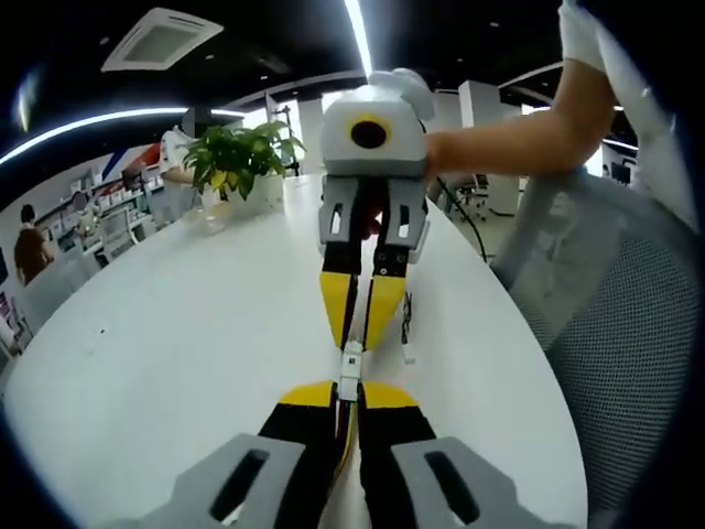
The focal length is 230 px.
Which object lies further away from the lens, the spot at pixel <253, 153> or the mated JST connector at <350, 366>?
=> The spot at pixel <253, 153>
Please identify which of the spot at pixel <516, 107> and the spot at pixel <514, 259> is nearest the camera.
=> The spot at pixel <514, 259>
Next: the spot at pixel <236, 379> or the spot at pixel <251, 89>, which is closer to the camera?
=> The spot at pixel <236, 379>
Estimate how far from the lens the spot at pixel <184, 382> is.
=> 6.2 in
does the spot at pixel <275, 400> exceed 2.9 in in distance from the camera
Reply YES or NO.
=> YES
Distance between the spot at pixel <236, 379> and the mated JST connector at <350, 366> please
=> 4.3 in
